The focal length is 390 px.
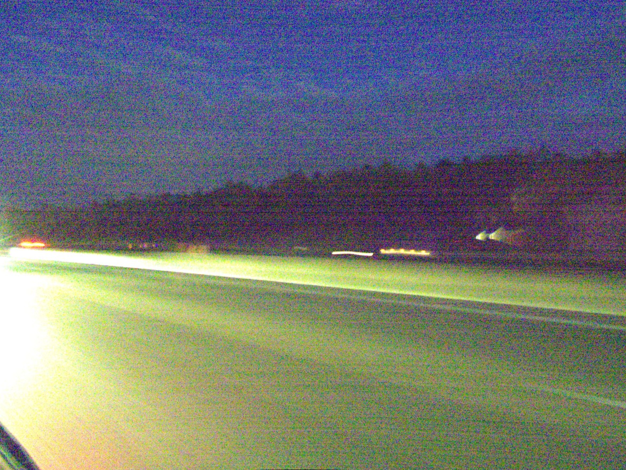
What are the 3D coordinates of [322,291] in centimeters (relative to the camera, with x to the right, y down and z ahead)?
(25, 148, 1063)

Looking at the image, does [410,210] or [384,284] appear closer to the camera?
[384,284]

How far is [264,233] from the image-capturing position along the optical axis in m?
51.0

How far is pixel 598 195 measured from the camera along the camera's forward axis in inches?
1216

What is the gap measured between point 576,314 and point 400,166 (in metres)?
38.6

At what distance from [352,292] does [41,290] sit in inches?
368

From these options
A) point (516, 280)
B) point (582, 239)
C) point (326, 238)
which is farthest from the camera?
point (326, 238)

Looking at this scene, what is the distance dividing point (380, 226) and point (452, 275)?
31338mm

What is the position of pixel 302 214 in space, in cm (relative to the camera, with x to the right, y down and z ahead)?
(-136, -248, 4771)

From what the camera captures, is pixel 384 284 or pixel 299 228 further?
pixel 299 228

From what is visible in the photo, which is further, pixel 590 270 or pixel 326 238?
pixel 326 238

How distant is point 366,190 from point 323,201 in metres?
5.71

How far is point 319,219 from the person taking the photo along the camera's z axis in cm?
4550

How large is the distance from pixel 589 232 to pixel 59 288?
105 ft

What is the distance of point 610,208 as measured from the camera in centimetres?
2825

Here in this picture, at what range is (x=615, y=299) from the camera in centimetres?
732

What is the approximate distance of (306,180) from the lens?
57018mm

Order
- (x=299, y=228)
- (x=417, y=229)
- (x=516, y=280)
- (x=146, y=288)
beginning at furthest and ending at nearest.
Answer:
(x=299, y=228) > (x=417, y=229) > (x=146, y=288) > (x=516, y=280)

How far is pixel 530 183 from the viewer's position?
3047 centimetres

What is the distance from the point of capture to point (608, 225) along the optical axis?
2765cm

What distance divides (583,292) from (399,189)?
109 feet

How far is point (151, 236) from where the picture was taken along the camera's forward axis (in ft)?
223

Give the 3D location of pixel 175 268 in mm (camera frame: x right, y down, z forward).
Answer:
(-6050, 1409, 16996)
